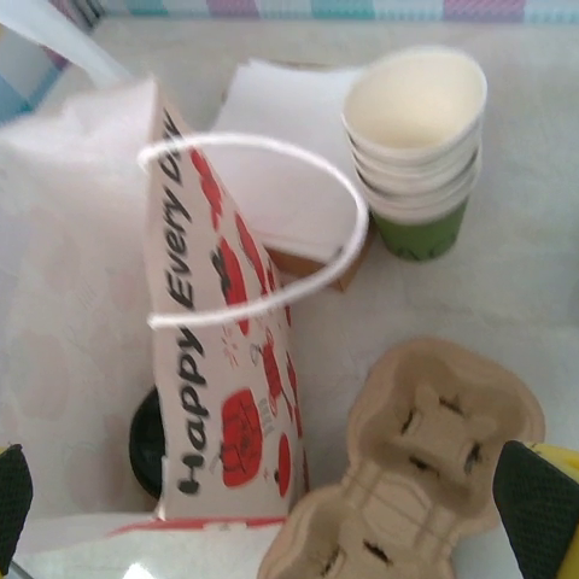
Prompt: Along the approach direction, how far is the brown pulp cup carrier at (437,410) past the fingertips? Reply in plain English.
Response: The brown pulp cup carrier at (437,410) is 192 mm ahead.

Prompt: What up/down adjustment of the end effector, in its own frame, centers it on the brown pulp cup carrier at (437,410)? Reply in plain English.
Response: The TCP, moving up or down in the gripper frame to center on the brown pulp cup carrier at (437,410), needs to go 148 mm down.

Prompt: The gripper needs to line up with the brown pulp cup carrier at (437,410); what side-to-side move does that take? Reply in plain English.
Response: I'd say 126 mm to the right.

